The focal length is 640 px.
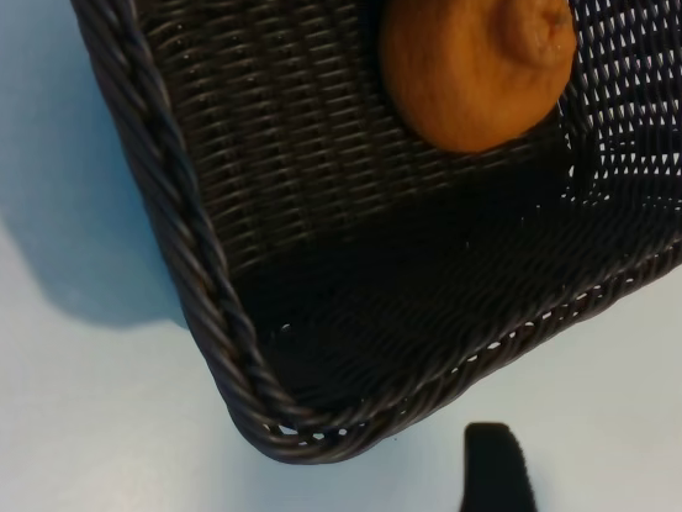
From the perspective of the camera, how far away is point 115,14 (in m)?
0.164

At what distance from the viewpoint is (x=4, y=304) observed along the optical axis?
0.250m

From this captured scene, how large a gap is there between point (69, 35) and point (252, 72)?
0.233 feet

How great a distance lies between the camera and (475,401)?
0.348m

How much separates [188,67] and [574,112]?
0.664 ft

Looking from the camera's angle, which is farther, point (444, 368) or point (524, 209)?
point (524, 209)

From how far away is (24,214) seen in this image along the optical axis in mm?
252

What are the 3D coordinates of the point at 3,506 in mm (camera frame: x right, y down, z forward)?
(-130, 97, 254)

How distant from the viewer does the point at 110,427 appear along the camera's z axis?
10.76 inches

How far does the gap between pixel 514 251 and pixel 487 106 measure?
66 millimetres

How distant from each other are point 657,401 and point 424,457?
19.0 cm

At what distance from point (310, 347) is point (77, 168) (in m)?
0.117

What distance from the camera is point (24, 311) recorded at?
25.4cm

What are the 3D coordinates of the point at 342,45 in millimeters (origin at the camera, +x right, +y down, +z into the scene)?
(1, -95, 287)

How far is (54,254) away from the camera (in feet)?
0.846

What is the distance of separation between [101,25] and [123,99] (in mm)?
19

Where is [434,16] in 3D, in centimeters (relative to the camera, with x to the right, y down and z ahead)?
(3.8, -9.8, 26.0)

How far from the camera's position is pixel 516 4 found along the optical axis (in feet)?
0.819

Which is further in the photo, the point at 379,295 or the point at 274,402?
the point at 379,295

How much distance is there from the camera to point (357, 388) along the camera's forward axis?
20.7 cm

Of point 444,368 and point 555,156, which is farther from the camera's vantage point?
point 555,156
